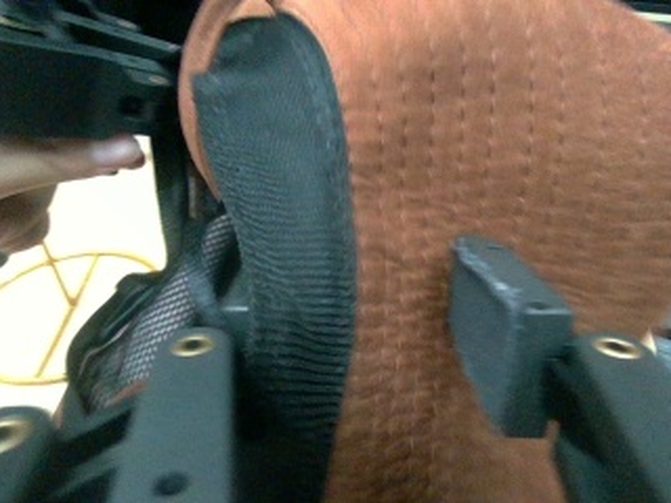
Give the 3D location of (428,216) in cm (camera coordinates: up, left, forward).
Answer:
(0.8, -2.2, 11.0)

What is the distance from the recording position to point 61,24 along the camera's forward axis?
15.0cm

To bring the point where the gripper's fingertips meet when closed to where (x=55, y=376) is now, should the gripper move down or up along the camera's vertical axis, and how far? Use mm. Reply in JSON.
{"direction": "down", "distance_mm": 86}

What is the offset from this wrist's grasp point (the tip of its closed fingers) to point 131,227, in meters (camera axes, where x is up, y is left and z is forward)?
(0.033, 0.230, 0.381)

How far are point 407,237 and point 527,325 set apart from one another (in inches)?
1.49

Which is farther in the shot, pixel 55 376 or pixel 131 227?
pixel 131 227

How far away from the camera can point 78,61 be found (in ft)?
0.432

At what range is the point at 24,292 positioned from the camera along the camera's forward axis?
40.3 cm

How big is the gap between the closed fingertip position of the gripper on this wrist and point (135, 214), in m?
0.467

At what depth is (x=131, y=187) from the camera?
562 mm

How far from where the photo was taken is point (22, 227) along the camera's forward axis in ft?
0.563

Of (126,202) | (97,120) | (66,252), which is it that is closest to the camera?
(97,120)

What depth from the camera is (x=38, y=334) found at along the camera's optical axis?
14.43 inches

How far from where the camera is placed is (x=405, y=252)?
0.342 feet

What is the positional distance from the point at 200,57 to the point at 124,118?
3.7cm

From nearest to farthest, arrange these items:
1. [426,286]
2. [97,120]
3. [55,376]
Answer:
[426,286] → [97,120] → [55,376]

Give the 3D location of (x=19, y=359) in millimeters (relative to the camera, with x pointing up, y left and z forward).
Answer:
(-83, 243, 345)

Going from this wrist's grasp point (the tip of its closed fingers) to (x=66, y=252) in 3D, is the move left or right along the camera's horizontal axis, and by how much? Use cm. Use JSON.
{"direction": "left", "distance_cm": 27.8}

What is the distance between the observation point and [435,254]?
0.361 ft

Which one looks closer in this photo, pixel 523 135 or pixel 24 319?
pixel 523 135

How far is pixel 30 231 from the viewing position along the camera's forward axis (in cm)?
17.9

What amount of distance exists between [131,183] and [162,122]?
0.467 m

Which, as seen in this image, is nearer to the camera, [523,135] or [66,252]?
[523,135]

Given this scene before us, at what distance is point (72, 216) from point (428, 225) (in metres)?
0.509

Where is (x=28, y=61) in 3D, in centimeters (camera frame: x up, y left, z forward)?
(5.3, 8.6, 12.5)

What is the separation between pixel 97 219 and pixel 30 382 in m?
0.225
